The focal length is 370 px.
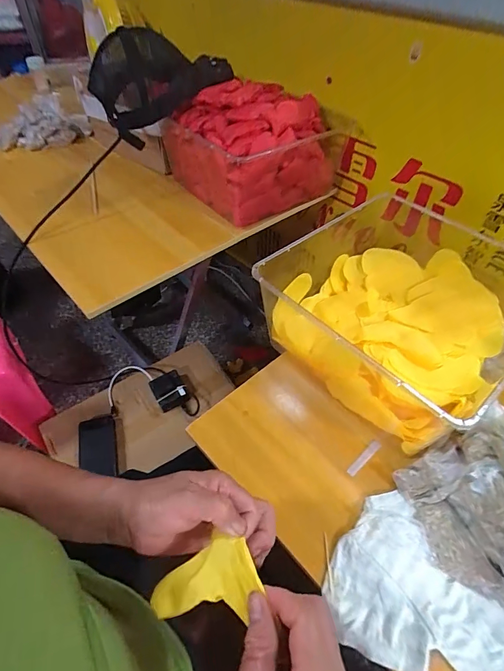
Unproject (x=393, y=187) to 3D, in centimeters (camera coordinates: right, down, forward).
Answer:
(28.7, -30.1, 75.1)

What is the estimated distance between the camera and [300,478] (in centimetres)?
44.8

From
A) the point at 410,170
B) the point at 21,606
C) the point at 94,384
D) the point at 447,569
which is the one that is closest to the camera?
the point at 21,606

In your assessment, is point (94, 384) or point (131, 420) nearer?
point (131, 420)

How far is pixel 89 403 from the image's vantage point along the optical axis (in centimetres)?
86.5

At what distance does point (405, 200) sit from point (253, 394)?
20.56 inches

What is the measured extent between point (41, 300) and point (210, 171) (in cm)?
85.6

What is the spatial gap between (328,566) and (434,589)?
0.347ft

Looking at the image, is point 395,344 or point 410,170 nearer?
point 395,344

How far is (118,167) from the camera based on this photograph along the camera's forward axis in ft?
2.743

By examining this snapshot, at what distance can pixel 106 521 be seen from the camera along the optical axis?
30.3cm

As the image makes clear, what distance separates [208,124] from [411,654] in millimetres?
810

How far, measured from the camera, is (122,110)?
71.1cm

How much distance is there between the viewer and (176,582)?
275 mm

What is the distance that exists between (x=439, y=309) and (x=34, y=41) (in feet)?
8.099

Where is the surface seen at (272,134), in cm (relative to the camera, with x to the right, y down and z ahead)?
(3.5, -35.6, 65.3)

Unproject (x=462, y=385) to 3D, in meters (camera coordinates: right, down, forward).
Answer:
(0.274, 0.065, 0.481)

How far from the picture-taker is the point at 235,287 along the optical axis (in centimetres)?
140.7

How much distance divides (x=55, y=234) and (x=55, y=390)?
1.904 feet

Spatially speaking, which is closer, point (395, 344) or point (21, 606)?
point (21, 606)

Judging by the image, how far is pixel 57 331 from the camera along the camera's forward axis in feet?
4.027

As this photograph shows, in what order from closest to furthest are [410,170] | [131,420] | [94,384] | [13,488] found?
[13,488] → [410,170] → [131,420] → [94,384]

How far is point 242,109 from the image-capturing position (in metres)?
0.671
